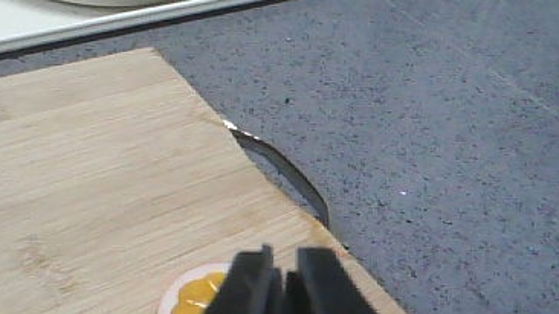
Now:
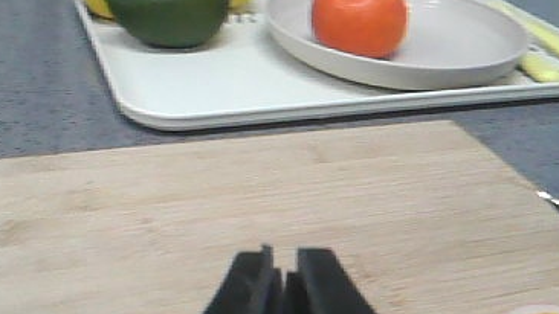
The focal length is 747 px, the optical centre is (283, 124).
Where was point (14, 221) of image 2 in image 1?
out of view
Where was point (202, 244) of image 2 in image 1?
out of view
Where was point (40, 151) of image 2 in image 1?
out of view
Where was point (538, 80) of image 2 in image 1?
out of view
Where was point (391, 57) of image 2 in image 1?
out of view
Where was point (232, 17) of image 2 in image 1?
out of view
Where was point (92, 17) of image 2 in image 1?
out of view
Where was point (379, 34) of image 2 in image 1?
out of view
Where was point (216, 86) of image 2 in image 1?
out of view
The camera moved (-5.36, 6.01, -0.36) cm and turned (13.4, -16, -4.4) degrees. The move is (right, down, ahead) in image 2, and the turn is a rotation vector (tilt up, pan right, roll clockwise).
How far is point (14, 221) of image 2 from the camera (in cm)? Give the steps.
In image 1: out of view, so can't triangulate
Estimated depth ≈ 31.6 cm
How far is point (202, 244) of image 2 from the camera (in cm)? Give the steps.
In image 1: out of view, so can't triangulate
Estimated depth ≈ 31.4 cm
